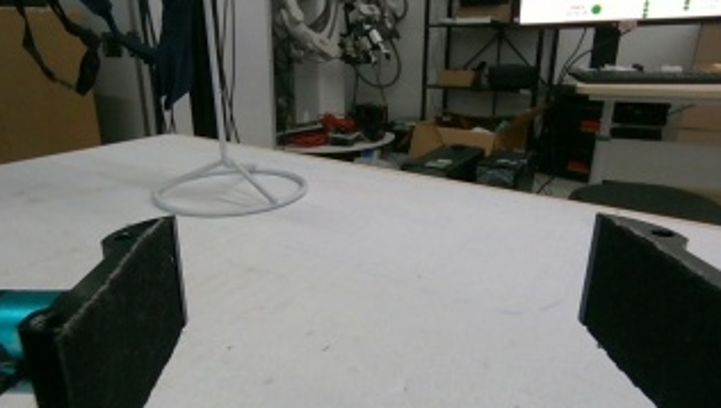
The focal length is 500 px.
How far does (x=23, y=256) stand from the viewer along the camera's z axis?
31.6 cm

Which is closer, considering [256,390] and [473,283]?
[256,390]

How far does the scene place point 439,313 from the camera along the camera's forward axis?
0.256m

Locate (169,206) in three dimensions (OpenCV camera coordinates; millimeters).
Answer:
(-161, 2, 410)

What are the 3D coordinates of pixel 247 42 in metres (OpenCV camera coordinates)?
(-0.526, -0.750, 2.297)

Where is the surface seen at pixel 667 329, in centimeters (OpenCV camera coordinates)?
(4.9, 2.0, 8.1)

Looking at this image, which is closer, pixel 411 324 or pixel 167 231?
pixel 167 231

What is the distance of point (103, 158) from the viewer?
57.6 centimetres

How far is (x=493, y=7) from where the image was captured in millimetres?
2993

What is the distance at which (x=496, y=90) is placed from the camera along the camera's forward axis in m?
2.982

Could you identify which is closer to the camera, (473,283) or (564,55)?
(473,283)

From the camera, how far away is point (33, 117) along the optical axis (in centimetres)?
176.5

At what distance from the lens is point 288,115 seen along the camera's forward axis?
3.250 meters

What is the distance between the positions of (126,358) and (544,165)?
300.3 centimetres

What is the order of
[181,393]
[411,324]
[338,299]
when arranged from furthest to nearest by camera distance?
[338,299] > [411,324] > [181,393]

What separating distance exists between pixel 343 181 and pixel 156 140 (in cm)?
34.0

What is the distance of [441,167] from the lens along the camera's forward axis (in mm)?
1689

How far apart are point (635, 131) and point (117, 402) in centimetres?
274.2

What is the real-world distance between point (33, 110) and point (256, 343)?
6.445 feet

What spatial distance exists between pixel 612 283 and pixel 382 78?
359.4 cm

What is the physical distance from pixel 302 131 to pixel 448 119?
87.6 centimetres

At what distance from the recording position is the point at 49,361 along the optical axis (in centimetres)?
5.8

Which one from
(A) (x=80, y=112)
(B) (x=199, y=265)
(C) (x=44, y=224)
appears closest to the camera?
(B) (x=199, y=265)
